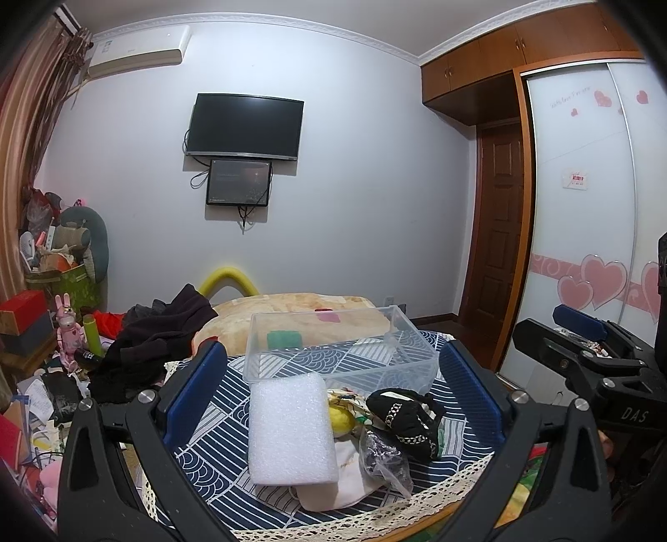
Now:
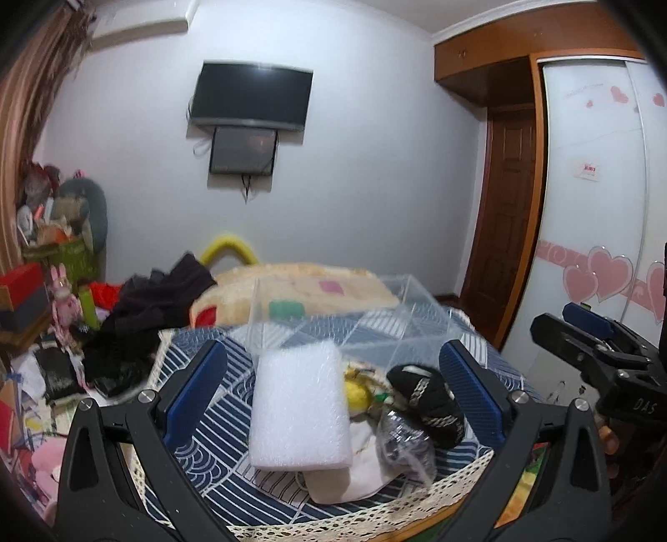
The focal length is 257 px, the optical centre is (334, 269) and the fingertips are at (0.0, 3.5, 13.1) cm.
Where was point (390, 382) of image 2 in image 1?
[368, 407]
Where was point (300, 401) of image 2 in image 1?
[289, 423]
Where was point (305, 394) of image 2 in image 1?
[294, 417]
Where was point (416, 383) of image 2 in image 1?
[390, 407]
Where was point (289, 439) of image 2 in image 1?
[280, 456]
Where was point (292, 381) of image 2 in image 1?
[282, 406]
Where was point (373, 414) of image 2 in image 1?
[356, 433]
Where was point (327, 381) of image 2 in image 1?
[313, 406]
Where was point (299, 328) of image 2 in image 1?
[292, 358]
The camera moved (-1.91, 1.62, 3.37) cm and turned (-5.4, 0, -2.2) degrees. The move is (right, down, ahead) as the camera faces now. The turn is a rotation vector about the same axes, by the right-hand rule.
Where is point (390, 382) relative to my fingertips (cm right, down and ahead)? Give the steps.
Match in image 1: (368, 407)
Lens distortion: significant, but it mostly cancels in the depth
Without the rotation = (368, 407) rotated by (5.4, 0, 2.2) degrees = (362, 378)
Parallax in x = 362 - 390 = -28 px
Pixels from centre = 362 - 334 = 28 px
Depth = (focal length * move right - pixels from centre * move ahead) / parallax = (257 * (-1.91) - 28 * 3.37) / (-28) = (-490.87 - 94.36) / (-28) = -585.23 / (-28) = 20.9 cm
Right of the camera ~ 5.0 cm
Down from the camera ~ 10.1 cm
Offset = (right, down, depth) - fingertips = (5.0, 10.1, 20.9) - (0.0, 3.5, 13.1) = (5.0, 6.6, 7.8) cm
Between the fingers? no
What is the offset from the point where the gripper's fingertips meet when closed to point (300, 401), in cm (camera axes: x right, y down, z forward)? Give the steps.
Match in image 1: (289, 423)
Lens distortion: too large to triangulate
Estimated depth ~ 18.3 cm
Right of the camera ~ -2.7 cm
Down from the camera ~ 10.5 cm
Offset = (right, down, depth) - fingertips = (-2.7, 10.5, 18.3) - (0.0, 3.5, 13.1) = (-2.7, 7.0, 5.2) cm
Between the fingers? no
